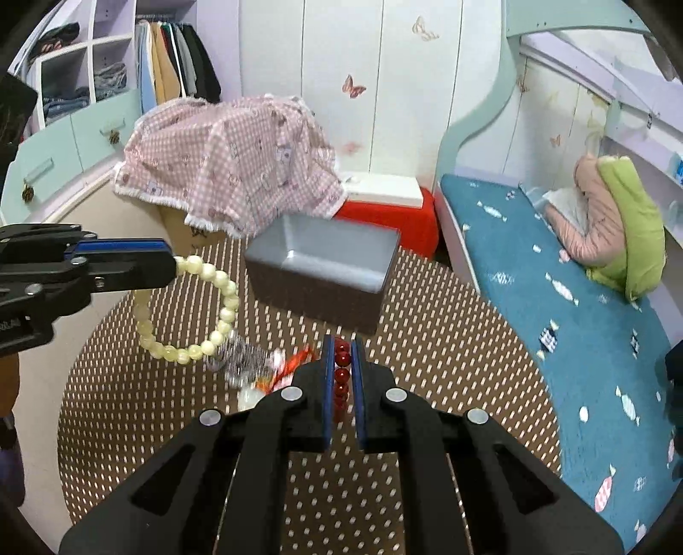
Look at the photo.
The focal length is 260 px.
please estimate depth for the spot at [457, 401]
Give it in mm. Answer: 204 millimeters
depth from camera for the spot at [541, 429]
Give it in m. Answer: 0.168 meters
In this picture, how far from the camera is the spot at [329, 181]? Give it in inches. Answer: 46.7 inches
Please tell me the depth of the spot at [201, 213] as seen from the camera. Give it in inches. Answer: 28.1 inches
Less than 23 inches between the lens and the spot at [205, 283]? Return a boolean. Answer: true
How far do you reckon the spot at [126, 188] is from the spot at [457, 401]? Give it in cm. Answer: 110.0 centimeters
